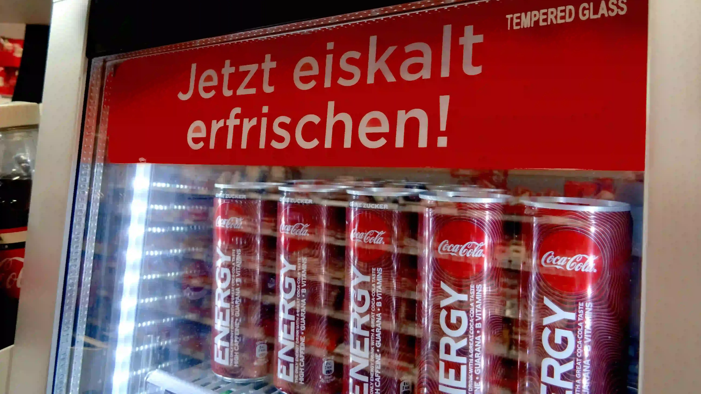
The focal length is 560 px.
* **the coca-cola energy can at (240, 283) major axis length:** 13 cm
